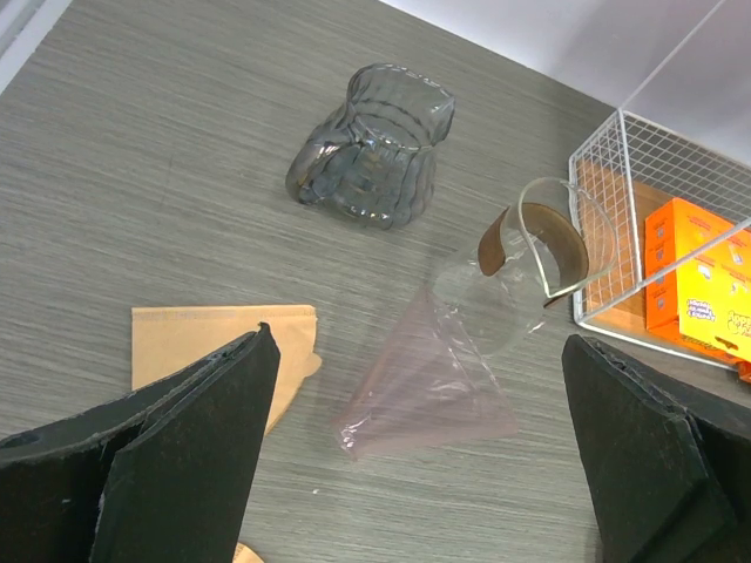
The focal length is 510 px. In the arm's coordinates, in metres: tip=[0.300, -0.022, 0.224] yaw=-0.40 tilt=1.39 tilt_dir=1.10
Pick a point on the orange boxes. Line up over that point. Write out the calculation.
Orange boxes: at (716, 282)
Spot straight below the gripper: (302, 460)
Gap right in the image ≈ 0.346 m
Gap up in the image ≈ 0.167 m
Image right, in the arm's axes = (cos(yaw), sin(yaw)) = (cos(-0.40), sin(-0.40)) = (0.921, -0.389)
Image up, in the arm's axes = (-sin(yaw), cos(yaw)) = (0.389, 0.921)
Move = gap right × image right + gap up × image up = 0.346 × (0.921, -0.389) + 0.167 × (0.389, 0.921) = (0.384, 0.019) m
New position = tip + move = (0.300, -0.022) + (0.384, 0.019) = (0.684, -0.003) m
Length of the move = √(0.384² + 0.019²) = 0.384 m
Lined up already (within 0.02 m)? 0.384 ≥ 0.02, so no
